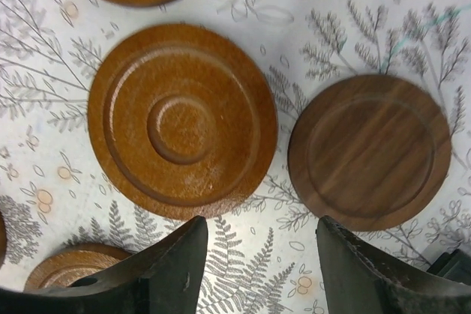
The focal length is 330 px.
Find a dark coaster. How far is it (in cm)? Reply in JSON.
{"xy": [370, 151], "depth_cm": 18.1}
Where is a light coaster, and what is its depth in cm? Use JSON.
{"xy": [182, 124], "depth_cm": 18.6}
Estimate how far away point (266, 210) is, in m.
0.202
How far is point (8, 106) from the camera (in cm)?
19.8
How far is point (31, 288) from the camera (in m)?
0.223
